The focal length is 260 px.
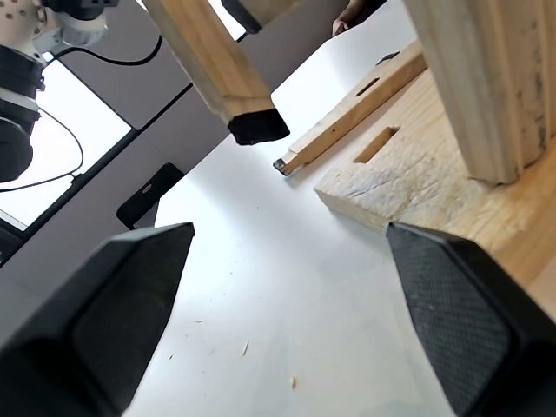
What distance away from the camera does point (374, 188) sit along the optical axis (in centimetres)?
15.5

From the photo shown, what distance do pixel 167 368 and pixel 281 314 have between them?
4.31 inches

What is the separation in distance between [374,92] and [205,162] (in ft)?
1.697

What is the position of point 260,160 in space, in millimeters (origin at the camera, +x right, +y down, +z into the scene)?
(-35, -96, 416)

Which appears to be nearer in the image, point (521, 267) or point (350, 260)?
point (521, 267)

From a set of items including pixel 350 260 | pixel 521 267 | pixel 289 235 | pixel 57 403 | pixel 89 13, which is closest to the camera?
pixel 57 403

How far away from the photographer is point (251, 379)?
0.486 feet

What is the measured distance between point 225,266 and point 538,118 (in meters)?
0.231

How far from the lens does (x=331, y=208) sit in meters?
0.204

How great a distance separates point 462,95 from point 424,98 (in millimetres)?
113

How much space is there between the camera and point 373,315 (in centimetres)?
12.8

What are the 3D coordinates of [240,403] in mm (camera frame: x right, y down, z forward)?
(-23, 98, 142)

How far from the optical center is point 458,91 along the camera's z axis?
0.299 feet

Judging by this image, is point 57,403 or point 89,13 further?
point 89,13

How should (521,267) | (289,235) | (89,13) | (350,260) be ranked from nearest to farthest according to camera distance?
(521,267)
(350,260)
(289,235)
(89,13)

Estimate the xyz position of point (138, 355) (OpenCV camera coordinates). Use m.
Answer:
(-0.037, 0.035, 0.068)

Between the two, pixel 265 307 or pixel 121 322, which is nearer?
pixel 121 322

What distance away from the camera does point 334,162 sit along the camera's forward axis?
259 mm

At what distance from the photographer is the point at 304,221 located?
221 millimetres

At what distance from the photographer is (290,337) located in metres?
0.151

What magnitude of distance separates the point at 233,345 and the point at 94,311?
13.7 centimetres

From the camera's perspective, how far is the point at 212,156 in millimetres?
681

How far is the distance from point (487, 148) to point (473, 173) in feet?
0.063
